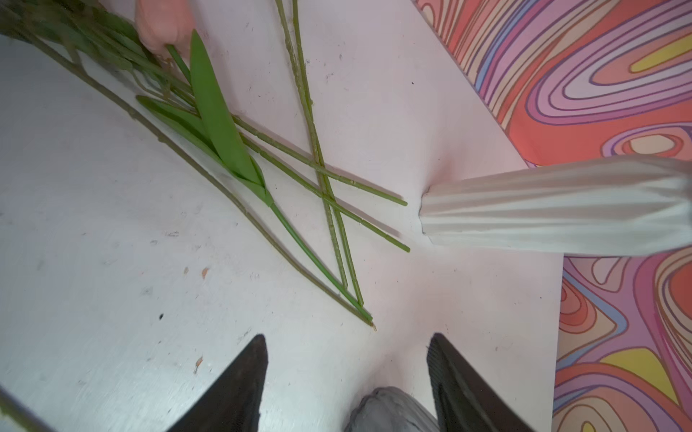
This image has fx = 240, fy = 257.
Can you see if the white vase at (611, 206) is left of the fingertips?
No
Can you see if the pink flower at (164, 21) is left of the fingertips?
Yes
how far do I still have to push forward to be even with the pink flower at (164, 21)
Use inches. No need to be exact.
Approx. 5 in.
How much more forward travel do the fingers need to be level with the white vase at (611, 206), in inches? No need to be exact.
Looks like 4 in.
